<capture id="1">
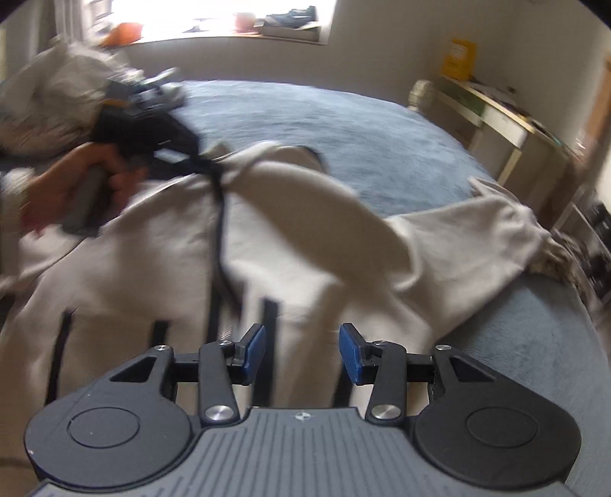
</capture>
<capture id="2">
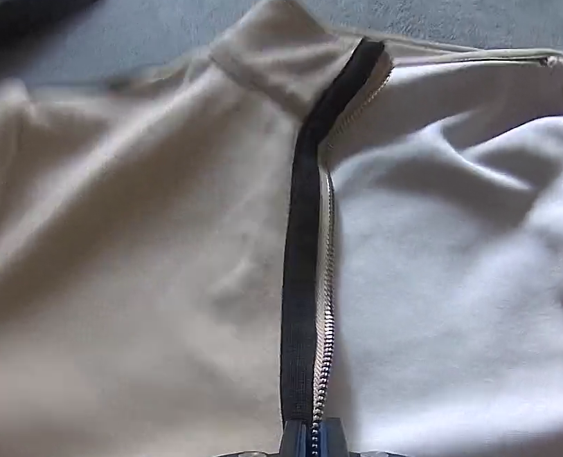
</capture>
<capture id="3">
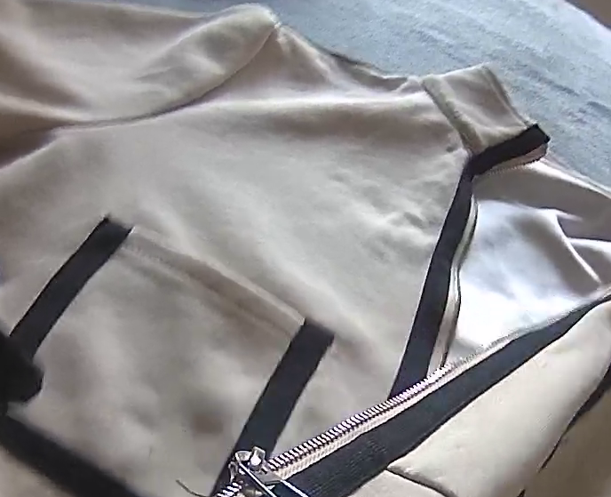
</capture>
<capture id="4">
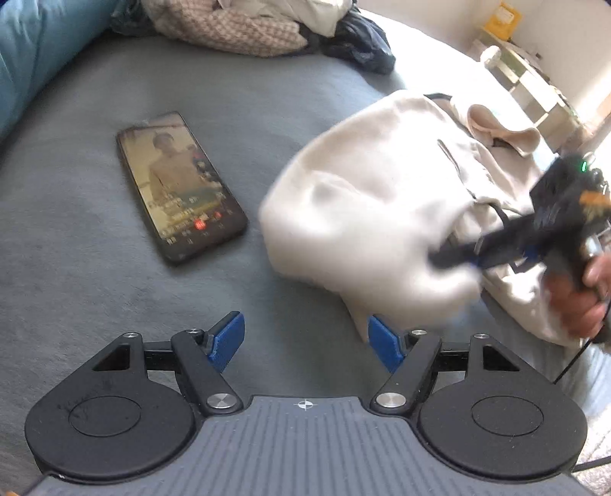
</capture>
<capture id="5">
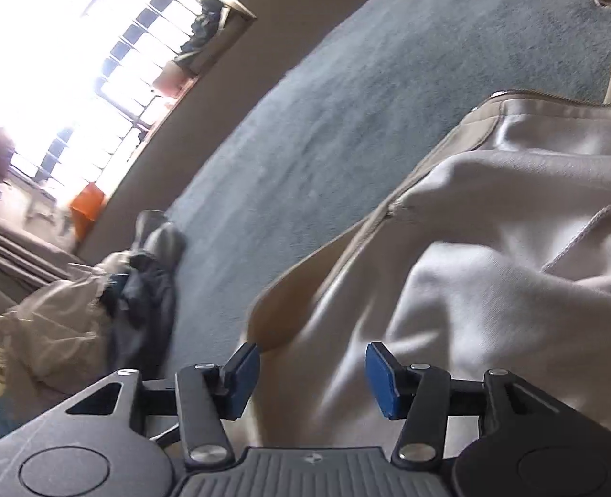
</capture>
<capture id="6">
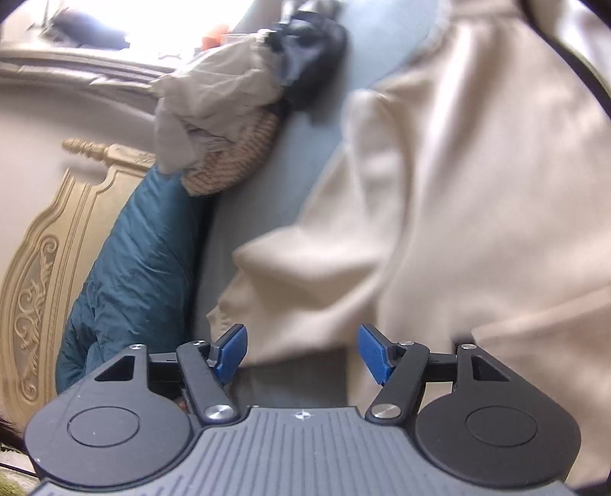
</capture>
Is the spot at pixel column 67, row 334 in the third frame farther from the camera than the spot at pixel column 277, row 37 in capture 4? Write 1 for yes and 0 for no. 0
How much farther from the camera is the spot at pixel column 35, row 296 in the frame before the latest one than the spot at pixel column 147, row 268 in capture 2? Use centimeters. 36.4cm
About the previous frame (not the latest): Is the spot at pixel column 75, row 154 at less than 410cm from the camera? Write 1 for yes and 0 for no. 1
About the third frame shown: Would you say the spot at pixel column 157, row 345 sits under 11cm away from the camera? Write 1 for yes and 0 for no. 0
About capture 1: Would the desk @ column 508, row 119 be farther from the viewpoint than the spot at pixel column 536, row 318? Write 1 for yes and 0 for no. 1
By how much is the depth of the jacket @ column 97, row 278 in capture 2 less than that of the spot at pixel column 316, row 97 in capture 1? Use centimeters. 49.7cm
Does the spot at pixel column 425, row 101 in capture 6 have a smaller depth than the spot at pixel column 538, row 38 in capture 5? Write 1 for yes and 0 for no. 1
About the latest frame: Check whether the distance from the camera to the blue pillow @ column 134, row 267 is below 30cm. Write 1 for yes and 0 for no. 0
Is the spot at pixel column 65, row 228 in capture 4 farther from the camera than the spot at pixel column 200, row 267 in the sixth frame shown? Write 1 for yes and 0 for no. 0
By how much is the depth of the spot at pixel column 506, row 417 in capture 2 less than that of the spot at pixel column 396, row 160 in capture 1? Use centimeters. 33.0cm
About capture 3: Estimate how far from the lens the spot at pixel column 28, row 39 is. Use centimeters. 37.8cm
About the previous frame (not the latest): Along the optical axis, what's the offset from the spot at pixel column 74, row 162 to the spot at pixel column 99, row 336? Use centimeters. -134.3cm
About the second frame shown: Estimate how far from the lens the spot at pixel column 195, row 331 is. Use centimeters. 19.9cm
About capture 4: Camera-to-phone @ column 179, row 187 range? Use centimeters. 20.8cm
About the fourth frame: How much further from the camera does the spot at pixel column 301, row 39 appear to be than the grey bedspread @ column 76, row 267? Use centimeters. 19.7cm
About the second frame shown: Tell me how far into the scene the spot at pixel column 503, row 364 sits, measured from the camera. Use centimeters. 17.8cm
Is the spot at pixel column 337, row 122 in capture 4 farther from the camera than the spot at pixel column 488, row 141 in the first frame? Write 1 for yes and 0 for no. 0
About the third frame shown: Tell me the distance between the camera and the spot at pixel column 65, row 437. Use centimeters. 23.3cm
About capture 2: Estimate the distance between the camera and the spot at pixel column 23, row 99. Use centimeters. 27.3cm
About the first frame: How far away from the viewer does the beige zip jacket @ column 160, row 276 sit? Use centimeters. 24.6cm
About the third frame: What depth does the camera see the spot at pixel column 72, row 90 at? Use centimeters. 35.6cm
